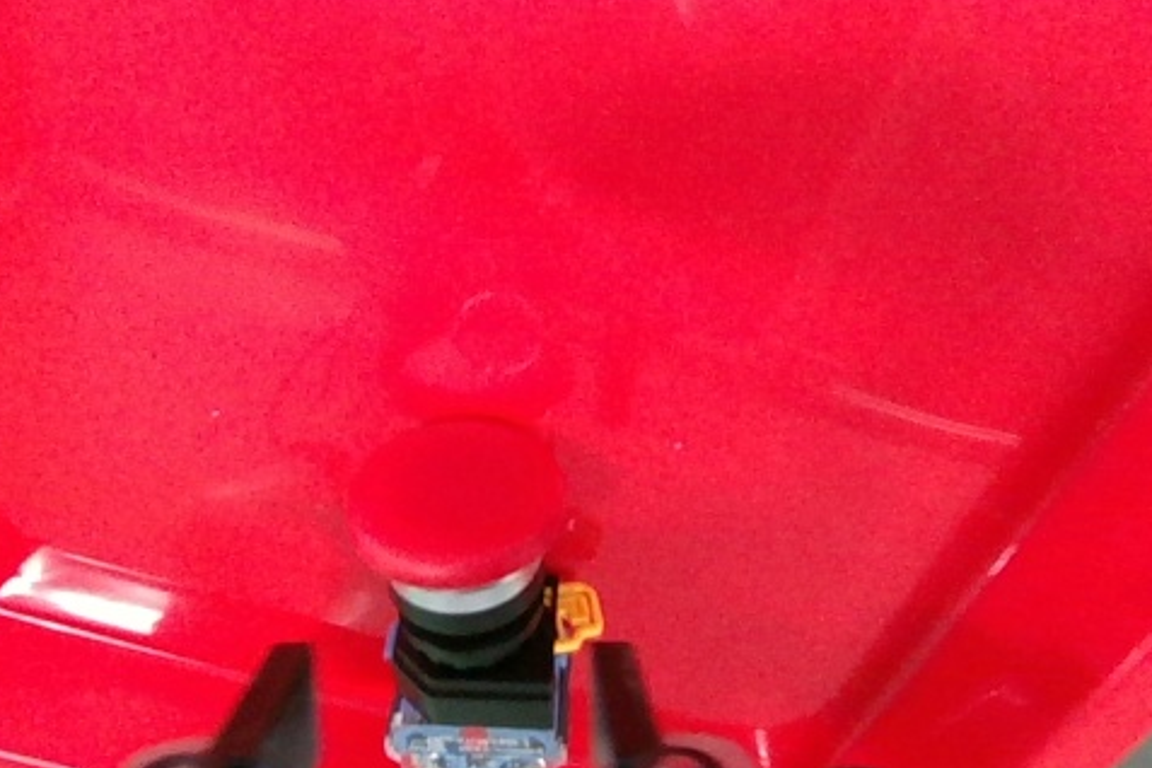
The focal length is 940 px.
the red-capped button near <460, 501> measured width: 37 millimeters
